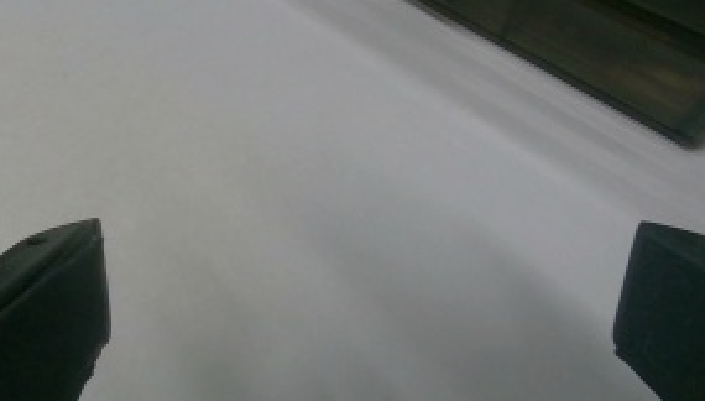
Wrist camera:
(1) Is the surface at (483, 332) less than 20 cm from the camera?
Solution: yes
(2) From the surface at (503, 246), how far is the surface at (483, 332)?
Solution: 3.0 cm
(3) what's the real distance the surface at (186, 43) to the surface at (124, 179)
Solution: 7.1 cm
